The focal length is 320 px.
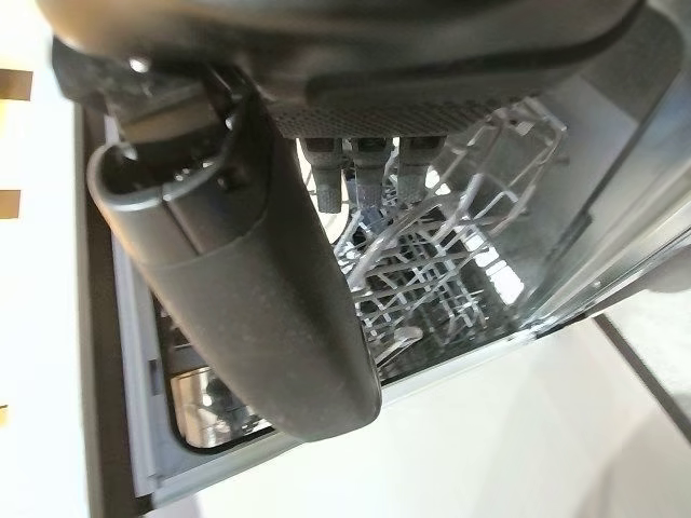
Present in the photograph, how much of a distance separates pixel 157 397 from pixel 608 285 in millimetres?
457

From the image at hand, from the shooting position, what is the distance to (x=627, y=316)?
745mm

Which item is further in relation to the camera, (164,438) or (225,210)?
(164,438)

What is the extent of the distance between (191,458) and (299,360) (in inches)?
10.78

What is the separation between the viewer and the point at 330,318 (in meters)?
0.069

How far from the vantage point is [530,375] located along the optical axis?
21.51 inches

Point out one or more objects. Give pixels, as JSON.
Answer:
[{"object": "wire tines", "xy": [432, 259]}]

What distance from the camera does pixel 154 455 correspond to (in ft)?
0.862

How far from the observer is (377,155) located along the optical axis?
124mm

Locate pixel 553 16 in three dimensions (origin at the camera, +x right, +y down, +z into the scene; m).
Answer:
(0.028, -0.035, 0.044)

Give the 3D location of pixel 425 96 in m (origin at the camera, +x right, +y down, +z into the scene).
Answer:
(0.013, -0.029, 0.055)

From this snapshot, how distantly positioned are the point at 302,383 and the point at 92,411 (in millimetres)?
265

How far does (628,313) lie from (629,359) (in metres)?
0.106

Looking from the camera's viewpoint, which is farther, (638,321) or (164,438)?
(638,321)

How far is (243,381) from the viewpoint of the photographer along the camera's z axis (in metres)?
0.071

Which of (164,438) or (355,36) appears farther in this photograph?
(164,438)

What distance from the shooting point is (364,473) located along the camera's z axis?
324mm

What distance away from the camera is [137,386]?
0.928ft
